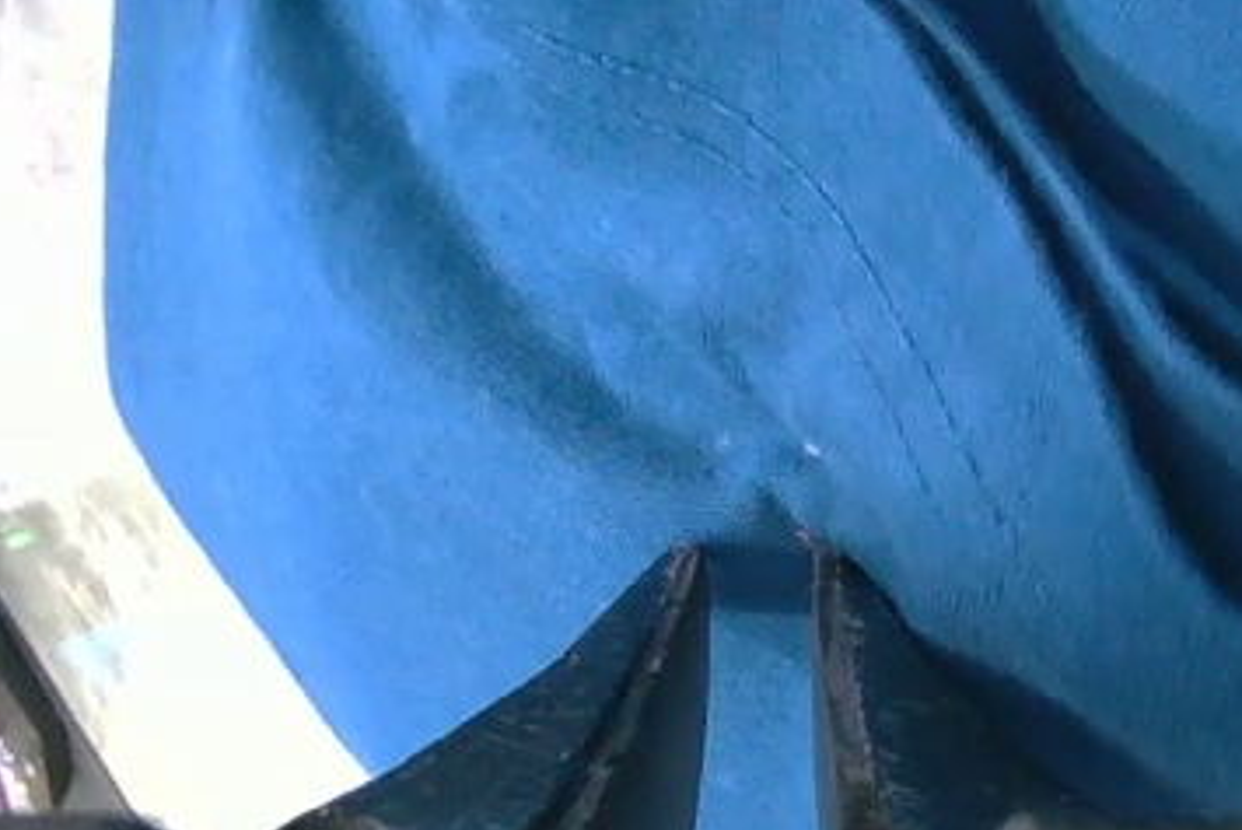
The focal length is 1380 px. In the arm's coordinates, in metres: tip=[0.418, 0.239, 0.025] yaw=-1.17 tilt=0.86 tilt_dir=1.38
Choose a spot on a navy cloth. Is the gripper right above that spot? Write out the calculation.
Navy cloth: pixel (1173, 117)
Going straight down, the gripper lands at: (759, 580)
Error right in the image: about 0.043 m
Error up in the image: about 0.057 m
Image right, in the arm's axes = (cos(yaw), sin(yaw)) = (cos(-1.17), sin(-1.17)) = (0.390, -0.921)
Image up, in the arm's axes = (-sin(yaw), cos(yaw)) = (0.921, 0.390)
Move = error right * image right + error up * image up = 0.043 * (0.390, -0.921) + 0.057 * (0.921, 0.390) = (0.069, -0.017) m
Target = tip + move = (0.418, 0.239) + (0.069, -0.017) = (0.487, 0.222) m
Distance to move = sqrt(0.069^2 + (-0.017)^2) = 0.071 m
Lined up (within 0.02 m)? 0.071 >= 0.02, so no
